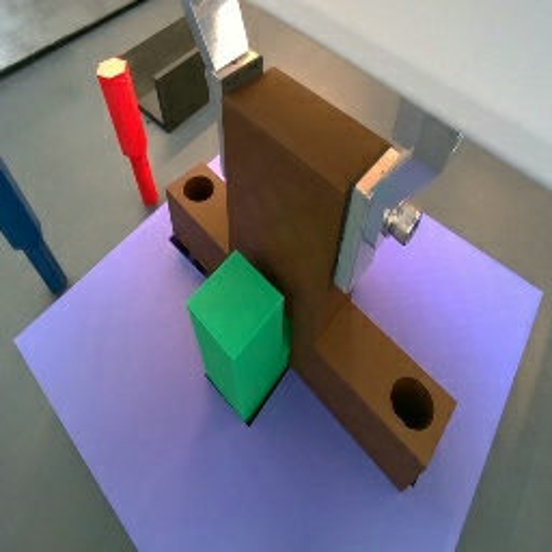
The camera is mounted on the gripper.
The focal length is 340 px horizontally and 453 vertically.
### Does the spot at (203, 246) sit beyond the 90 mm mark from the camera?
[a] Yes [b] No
[a] Yes

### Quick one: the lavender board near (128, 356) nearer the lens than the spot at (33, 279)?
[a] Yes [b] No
[a] Yes

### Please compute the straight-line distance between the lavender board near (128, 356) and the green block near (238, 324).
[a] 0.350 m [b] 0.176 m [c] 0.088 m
[c] 0.088 m

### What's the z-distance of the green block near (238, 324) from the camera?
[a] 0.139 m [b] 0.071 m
[a] 0.139 m

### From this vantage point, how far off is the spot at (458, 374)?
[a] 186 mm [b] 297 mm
[a] 186 mm

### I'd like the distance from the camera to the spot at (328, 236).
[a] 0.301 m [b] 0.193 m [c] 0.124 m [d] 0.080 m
[c] 0.124 m

